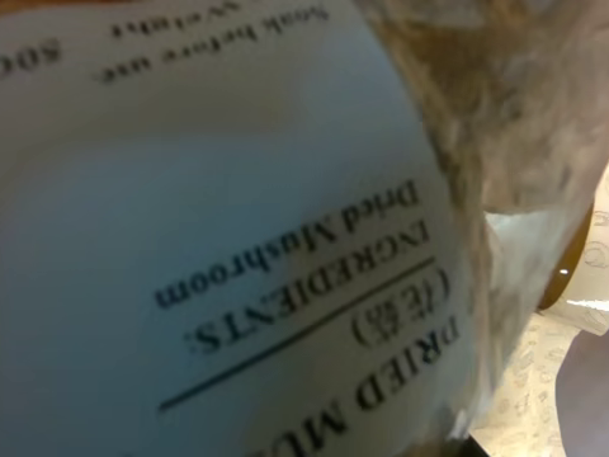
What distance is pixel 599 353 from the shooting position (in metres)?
0.252

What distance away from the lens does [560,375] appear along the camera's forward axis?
0.857 feet

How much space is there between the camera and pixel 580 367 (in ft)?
0.838

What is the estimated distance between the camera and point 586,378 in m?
0.253
